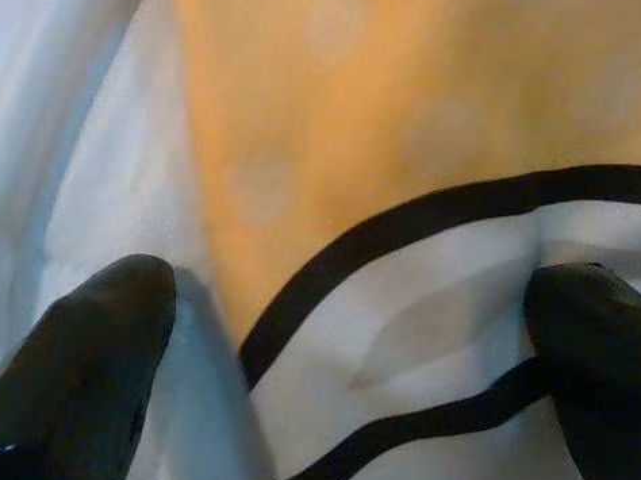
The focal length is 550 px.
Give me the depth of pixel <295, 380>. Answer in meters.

around 0.088 m

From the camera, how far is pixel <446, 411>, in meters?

around 0.087 m

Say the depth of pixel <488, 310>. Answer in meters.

around 0.088 m

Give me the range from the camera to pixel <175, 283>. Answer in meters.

around 0.097 m

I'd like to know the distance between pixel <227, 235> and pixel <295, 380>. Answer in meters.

around 0.026 m

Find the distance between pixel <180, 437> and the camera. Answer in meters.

around 0.098 m

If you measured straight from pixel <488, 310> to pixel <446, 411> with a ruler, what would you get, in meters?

around 0.017 m

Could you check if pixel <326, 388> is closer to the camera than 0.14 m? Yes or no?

yes

